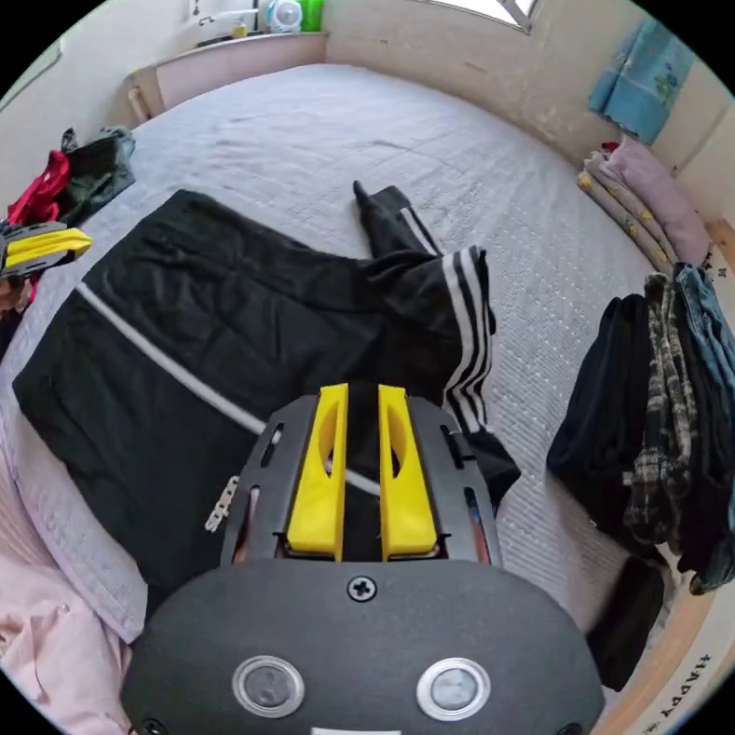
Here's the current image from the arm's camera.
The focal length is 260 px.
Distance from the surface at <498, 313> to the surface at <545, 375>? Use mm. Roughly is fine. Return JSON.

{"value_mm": 110}

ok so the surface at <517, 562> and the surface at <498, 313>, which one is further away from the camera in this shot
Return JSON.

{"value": "surface at <498, 313>"}

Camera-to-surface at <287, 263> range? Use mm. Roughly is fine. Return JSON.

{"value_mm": 298}

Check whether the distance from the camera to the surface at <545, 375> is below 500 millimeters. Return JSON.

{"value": true}

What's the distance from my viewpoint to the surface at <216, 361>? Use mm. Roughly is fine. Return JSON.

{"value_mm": 250}

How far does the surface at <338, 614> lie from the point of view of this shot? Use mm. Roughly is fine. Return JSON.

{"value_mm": 36}

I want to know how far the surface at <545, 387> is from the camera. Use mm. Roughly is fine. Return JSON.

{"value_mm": 312}

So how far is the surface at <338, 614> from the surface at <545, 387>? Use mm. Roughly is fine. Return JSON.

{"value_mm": 374}

